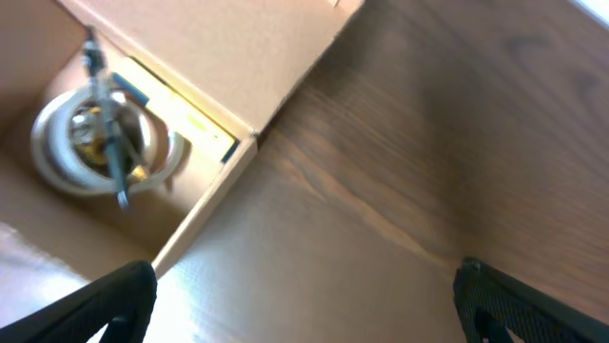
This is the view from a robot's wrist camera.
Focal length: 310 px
Of the point at <168, 293> and the point at <481, 87>, the one nearer the lens is the point at <168, 293>.
The point at <386, 62> lies at a distance from the point at <168, 293> of about 11.9 inches.
The distance from the point at <194, 240> to the point at <375, 122> is 8.1 inches.
The vector from the point at <481, 87> to the point at <96, 176> has a length of 14.3 inches.
By my estimate, the point at <73, 66> is 10.8 inches from the camera.
From where the picture was taken, the point at <386, 62> is about 12.2 inches away.
Of the point at <375, 122> and the point at <96, 176>, the one sitting further away is the point at <375, 122>.
The camera depth at the point at <194, 240> is 11.1 inches.
